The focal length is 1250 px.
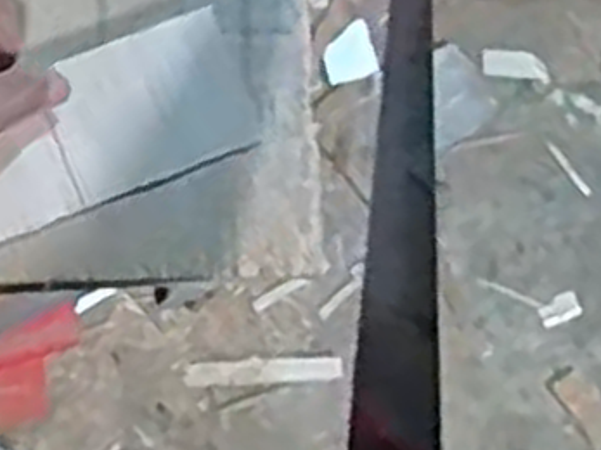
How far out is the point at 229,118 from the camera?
559 millimetres

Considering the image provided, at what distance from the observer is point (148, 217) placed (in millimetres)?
548

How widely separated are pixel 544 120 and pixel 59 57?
85.7 cm

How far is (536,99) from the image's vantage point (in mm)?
1323

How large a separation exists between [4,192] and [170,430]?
0.736 meters

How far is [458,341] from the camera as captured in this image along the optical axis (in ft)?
4.131

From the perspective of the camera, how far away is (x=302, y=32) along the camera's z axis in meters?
0.577

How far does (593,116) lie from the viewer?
132.9cm

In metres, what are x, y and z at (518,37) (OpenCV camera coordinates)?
(0.222, -0.194, 1.319)

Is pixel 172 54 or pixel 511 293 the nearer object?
pixel 172 54

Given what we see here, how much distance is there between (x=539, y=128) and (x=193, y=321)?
1.337ft

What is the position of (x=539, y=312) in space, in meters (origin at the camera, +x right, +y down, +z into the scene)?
(0.235, 0.086, 1.297)

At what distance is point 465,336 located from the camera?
1259 millimetres

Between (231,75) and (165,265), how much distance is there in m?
0.090

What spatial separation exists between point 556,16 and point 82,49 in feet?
2.852

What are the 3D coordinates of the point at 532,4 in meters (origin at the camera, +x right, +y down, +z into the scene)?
(0.238, -0.229, 1.324)

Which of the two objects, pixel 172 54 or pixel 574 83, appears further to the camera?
pixel 574 83

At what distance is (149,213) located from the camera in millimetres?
549

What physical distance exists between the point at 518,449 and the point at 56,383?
0.453 m

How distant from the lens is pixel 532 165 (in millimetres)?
1318
